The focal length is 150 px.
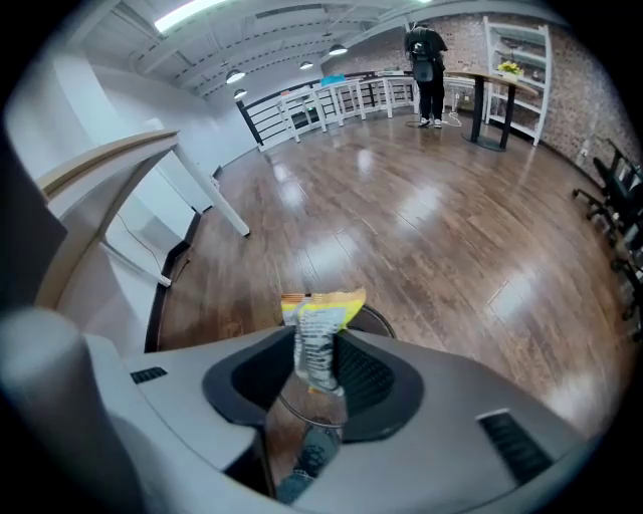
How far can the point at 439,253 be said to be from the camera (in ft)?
1.674

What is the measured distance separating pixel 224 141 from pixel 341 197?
188.20 inches

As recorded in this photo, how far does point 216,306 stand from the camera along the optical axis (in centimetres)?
71.8

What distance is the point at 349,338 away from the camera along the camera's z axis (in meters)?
0.086

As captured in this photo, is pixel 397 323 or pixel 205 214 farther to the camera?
pixel 205 214

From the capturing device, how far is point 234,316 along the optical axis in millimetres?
647

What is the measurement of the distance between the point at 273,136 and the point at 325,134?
4.163 ft

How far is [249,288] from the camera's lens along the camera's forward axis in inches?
28.14

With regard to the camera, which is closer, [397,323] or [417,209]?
[397,323]

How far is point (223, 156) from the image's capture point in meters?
3.518

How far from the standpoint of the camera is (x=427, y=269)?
496mm

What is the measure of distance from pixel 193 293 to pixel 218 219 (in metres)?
0.831

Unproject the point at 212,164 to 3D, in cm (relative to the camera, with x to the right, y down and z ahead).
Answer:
(-296.1, -258.0, 334.6)

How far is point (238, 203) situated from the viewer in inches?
55.12

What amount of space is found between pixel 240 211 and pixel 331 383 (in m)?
1.461

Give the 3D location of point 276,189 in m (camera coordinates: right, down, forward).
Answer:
(-0.372, -0.602, 1.273)

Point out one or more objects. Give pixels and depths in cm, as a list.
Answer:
- yellow wrapper (318, 331): 9.6 cm

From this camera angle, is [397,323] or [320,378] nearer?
[320,378]
